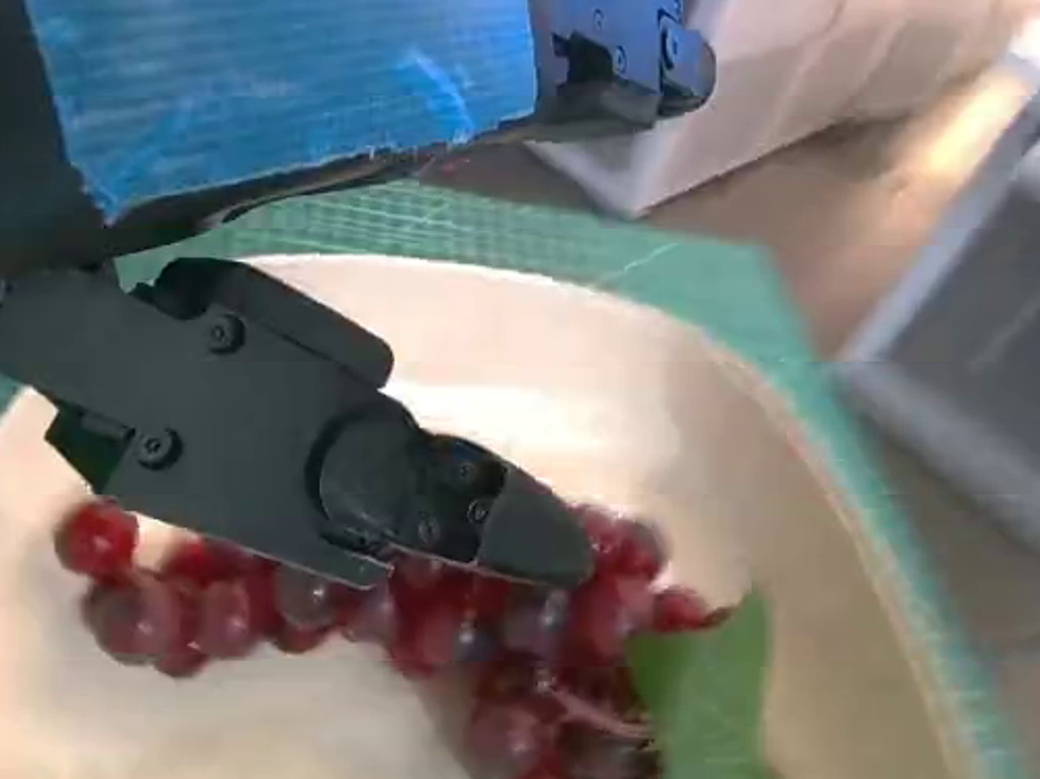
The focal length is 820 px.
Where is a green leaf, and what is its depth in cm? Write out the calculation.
Pixel: (702, 678)
Edge pixels: (642, 698), (762, 692)
Apparent size = sqrt((762 - 642)**2 + (698 - 692)**2) = 120 px
Physical size ~ 2.6 cm
Distance from the camera = focal length * physical size / apparent size = 820 * 2.6 / 120 = 17.8 cm
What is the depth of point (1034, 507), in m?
1.26
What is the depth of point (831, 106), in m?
2.32
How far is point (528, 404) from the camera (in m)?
0.29
